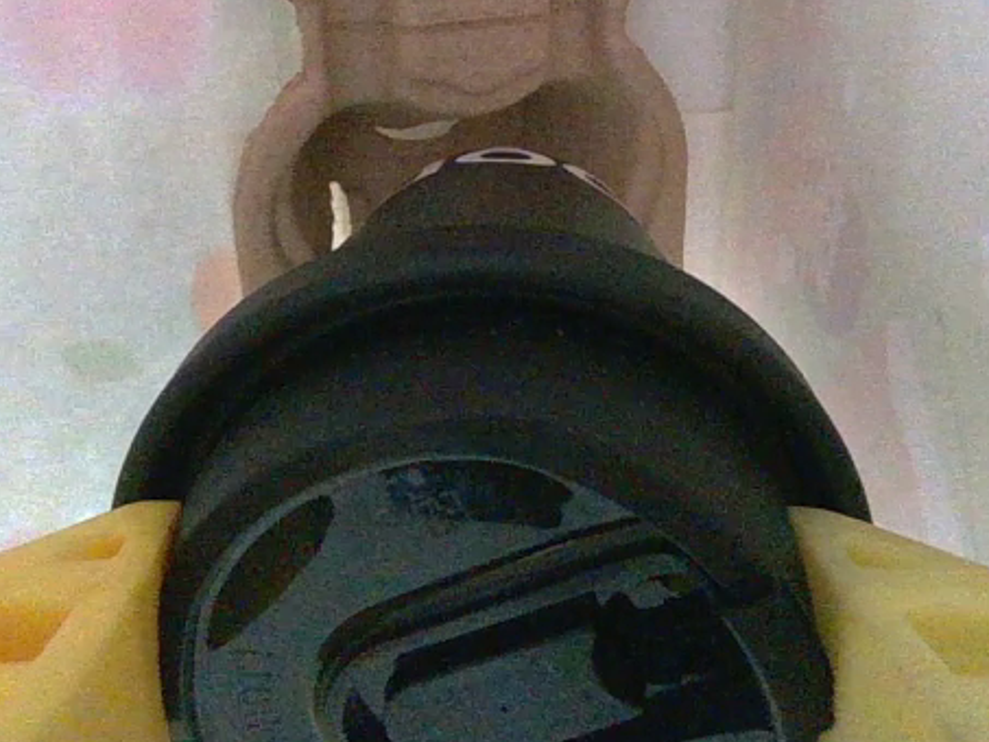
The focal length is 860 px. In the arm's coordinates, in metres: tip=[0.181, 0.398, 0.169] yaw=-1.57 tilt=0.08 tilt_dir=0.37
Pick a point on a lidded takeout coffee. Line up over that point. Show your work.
Lidded takeout coffee: pixel (492, 361)
Going straight down, the gripper lands at: (488, 557)
Offset right in the image ≈ 0.001 m
Offset up in the image ≈ 0.027 m
Image right, in the arm's axes = (cos(yaw), sin(yaw)) = (cos(-1.57), sin(-1.57)) = (0.001, -1.000)
Image up, in the arm's axes = (-sin(yaw), cos(yaw)) = (1.000, 0.001)
Move = offset right · image right + offset up · image up = 0.001 · (0.001, -1.000) + 0.027 · (1.000, 0.001) = (0.027, -0.001) m
New position = tip + move = (0.181, 0.398) + (0.027, -0.001) = (0.208, 0.397) m
Length of the move = √(0.027² + (-0.001)²) = 0.027 m
Lined up before moving (within 0.02 m)? 0.027 ≥ 0.02, so no
